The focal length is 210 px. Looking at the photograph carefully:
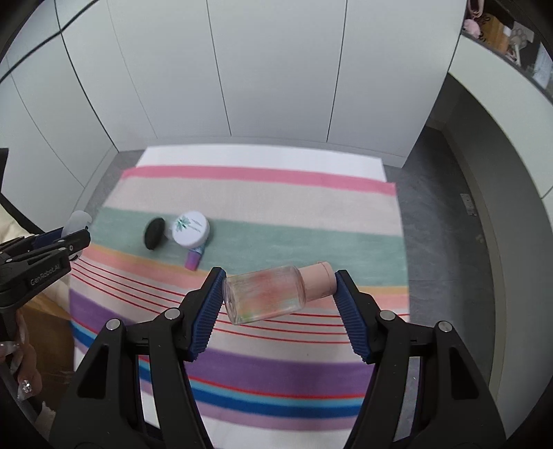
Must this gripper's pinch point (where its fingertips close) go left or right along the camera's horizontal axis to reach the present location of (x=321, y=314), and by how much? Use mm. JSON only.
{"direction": "right", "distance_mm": 58}

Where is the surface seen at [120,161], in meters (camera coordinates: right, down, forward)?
(-1.039, -0.375, 1.092)

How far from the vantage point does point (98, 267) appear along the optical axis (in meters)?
0.29

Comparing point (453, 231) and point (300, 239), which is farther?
point (453, 231)

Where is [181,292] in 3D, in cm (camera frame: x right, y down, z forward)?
(-13.9, 10.9, 27.5)

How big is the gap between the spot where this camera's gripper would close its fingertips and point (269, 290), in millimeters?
21

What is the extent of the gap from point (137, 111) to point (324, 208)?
44.59 inches

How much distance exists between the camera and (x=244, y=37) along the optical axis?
0.55 m

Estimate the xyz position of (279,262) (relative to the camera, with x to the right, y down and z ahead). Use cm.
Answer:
(0.4, 6.3, 29.8)

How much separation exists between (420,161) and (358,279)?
3.672 ft

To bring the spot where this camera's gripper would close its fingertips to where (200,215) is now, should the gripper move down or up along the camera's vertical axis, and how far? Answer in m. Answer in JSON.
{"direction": "up", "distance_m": 0.040}

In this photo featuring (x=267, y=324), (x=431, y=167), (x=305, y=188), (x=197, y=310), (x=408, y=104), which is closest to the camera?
(x=197, y=310)

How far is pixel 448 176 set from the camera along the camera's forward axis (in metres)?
0.97

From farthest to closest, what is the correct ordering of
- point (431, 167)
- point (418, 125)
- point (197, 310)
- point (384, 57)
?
point (431, 167)
point (418, 125)
point (384, 57)
point (197, 310)

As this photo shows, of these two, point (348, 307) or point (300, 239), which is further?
point (300, 239)

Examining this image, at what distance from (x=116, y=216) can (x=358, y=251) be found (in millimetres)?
450

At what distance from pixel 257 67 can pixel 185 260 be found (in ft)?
2.43

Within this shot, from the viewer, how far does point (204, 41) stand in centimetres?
56.3

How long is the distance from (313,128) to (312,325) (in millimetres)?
853

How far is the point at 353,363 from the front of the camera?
0.22 m

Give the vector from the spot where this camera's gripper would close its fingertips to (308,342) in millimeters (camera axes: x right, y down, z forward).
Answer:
(39, 125, 112)

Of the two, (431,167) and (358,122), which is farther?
(431,167)

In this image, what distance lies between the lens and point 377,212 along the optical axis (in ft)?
1.10

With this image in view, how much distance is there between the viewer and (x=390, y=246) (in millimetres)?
304

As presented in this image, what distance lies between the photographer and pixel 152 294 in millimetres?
271

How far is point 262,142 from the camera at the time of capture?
1013 millimetres

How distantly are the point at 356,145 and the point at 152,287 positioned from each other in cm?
98.6
